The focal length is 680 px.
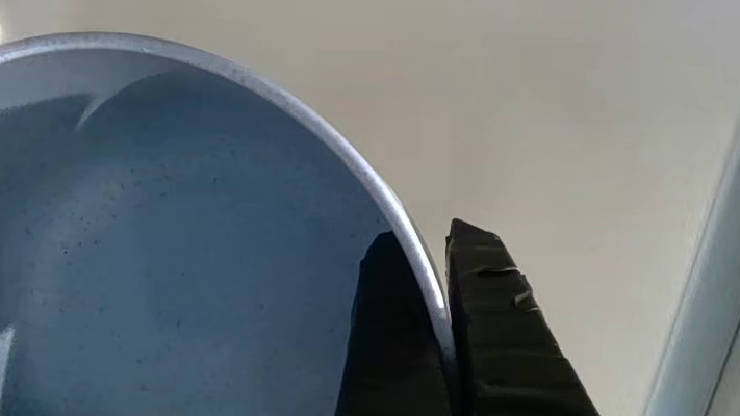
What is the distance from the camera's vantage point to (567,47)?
236mm

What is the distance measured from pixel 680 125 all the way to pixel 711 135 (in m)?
0.01

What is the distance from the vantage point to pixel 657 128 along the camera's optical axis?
0.23 meters

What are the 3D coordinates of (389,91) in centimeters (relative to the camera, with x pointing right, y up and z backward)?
(0.7, 4.3, -25.5)

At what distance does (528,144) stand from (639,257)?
5.9 centimetres

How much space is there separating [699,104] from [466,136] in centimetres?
7.9

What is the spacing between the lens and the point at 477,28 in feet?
0.79

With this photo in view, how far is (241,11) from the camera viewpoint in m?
0.26

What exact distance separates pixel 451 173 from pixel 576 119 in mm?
49

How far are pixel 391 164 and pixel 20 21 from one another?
0.540ft

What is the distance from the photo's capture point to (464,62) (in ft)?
0.81

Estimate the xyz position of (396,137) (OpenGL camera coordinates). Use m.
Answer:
(0.009, 0.026, -0.259)

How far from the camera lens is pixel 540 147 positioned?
247mm

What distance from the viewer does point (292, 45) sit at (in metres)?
0.26

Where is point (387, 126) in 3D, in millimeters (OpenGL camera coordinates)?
(6, 30, -259)

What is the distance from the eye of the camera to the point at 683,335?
0.25 metres

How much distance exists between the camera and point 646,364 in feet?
0.84

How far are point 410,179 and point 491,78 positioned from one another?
0.05 metres
